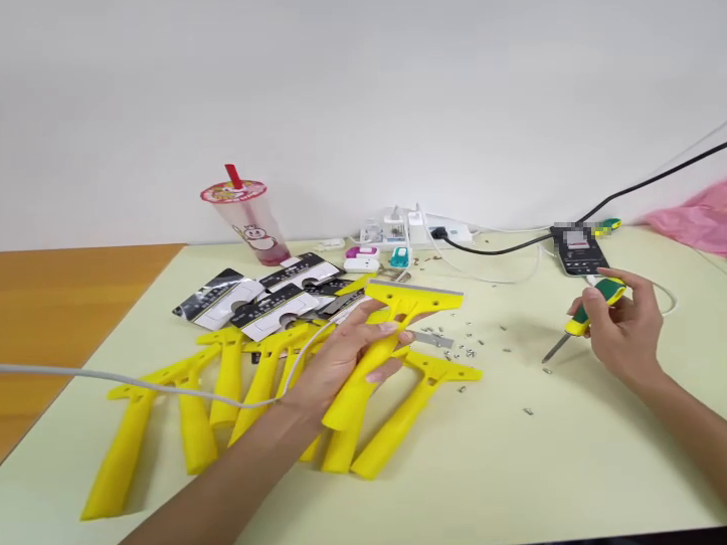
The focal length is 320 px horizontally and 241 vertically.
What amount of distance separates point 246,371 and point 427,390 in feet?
0.793

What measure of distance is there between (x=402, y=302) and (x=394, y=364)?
8.0 cm

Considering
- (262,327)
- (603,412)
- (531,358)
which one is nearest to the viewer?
(603,412)

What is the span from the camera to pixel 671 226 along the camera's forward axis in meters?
0.548

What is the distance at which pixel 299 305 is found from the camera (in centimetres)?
49.7

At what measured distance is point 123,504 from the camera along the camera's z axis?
1.069ft

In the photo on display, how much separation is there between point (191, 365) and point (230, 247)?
1.403ft

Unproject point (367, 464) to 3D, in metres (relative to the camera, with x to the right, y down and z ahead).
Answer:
(0.004, 0.255, 0.304)

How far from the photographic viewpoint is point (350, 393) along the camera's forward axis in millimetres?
287

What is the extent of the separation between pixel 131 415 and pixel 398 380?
309 mm

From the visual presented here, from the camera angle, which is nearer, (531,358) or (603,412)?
(603,412)

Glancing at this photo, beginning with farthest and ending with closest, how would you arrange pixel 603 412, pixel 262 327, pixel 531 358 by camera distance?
pixel 262 327
pixel 531 358
pixel 603 412

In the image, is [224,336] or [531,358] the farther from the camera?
[224,336]

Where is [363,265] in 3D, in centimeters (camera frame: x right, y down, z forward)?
(0.3, -1.4, 57.5)

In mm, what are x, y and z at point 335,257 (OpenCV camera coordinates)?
(-49, -35, 619)

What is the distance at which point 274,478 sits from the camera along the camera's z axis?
280 mm

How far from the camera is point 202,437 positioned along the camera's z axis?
1.169ft

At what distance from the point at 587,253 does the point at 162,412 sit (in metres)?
0.704

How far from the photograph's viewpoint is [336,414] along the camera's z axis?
0.281 meters

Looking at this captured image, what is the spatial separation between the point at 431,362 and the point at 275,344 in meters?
0.215

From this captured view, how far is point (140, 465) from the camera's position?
0.362m

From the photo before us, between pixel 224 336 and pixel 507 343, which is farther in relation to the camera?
pixel 224 336

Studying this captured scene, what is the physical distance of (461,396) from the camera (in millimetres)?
351
